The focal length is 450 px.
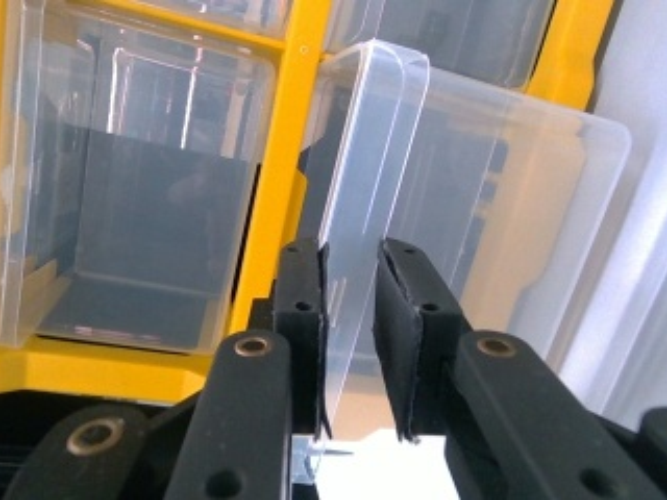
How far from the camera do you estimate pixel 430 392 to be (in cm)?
7.0

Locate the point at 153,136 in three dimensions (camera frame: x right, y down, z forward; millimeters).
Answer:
(-64, -40, 154)

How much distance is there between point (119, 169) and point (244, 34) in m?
0.064

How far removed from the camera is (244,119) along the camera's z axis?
6.22 inches

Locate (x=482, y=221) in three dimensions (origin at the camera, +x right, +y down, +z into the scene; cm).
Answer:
(3.3, -0.6, 10.4)

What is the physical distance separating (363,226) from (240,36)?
9.2cm

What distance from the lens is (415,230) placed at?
105mm

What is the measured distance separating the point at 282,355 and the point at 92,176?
0.127 m

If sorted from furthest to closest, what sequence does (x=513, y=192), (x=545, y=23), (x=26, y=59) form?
(x=545, y=23)
(x=26, y=59)
(x=513, y=192)

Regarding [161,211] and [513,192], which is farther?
[161,211]

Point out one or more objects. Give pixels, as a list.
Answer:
- clear drawer (403,209)

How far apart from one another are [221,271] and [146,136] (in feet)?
0.185

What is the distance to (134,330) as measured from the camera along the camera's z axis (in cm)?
17.0

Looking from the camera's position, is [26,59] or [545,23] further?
[545,23]

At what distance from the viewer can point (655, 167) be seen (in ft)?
0.496

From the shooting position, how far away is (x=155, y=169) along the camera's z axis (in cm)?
15.8

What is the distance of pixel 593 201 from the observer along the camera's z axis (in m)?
0.109

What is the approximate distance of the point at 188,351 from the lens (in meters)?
0.178
